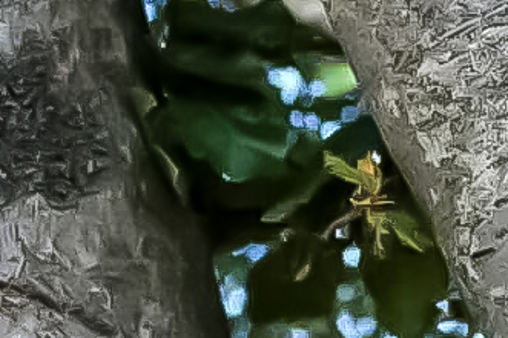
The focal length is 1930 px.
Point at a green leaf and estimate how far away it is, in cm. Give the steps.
Position in the image: (226, 134)
Edges: (149, 115), (290, 148)
Apparent size = sqrt((290 - 149)^2 + (148 - 115)^2) = 145 px
Real size: about 8.4 cm
Depth = focal length * real size / apparent size = 1930 * 8.4 / 145 = 111.8 cm
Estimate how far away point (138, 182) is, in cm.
107.2
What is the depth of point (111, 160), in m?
1.053
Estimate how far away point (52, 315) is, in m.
1.023
